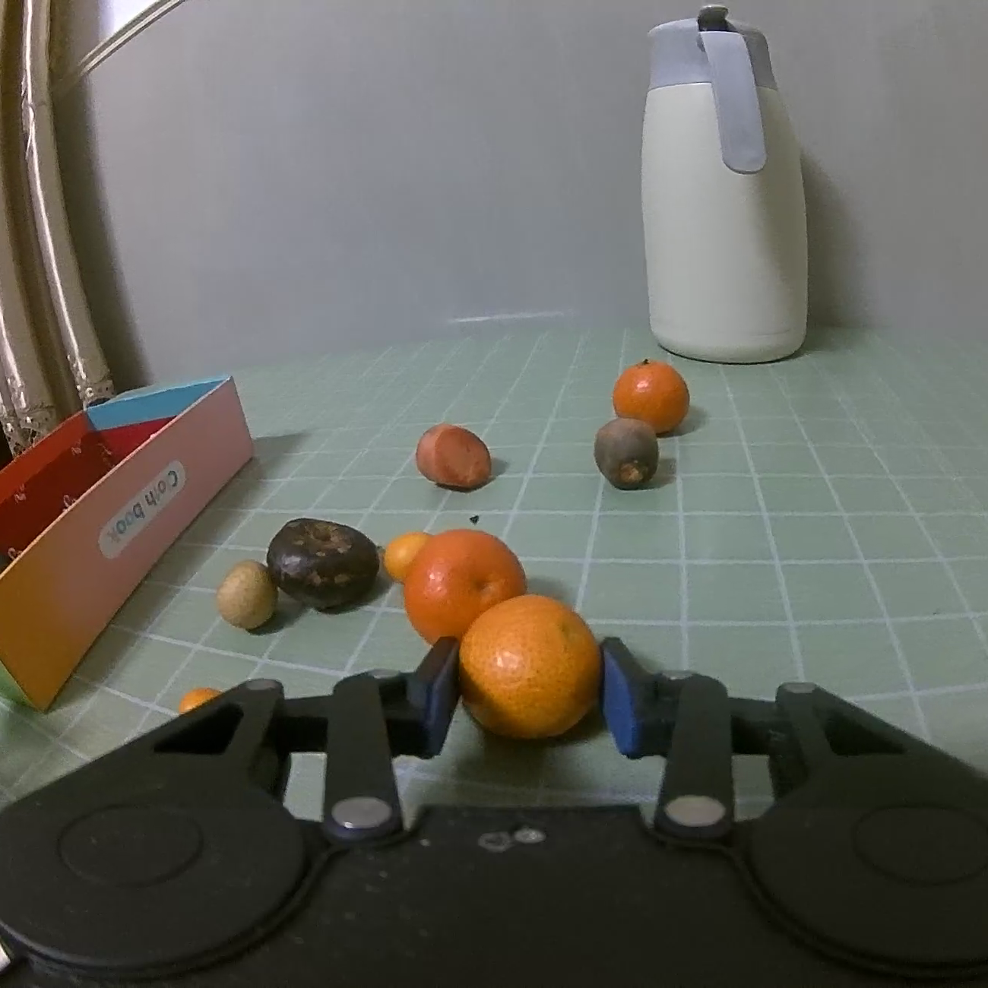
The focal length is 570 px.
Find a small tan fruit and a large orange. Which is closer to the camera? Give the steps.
Small tan fruit: pixel (246, 598), depth ~ 19.2 cm
Large orange: pixel (529, 657), depth ~ 13.4 cm
Comparison: 13.4 < 19.2
Answer: large orange
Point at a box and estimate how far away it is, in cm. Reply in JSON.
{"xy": [90, 505], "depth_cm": 20.3}
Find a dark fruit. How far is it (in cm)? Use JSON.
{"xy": [322, 564], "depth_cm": 19.8}
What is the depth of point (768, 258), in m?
0.337
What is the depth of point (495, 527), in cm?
24.6
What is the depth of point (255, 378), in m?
0.531
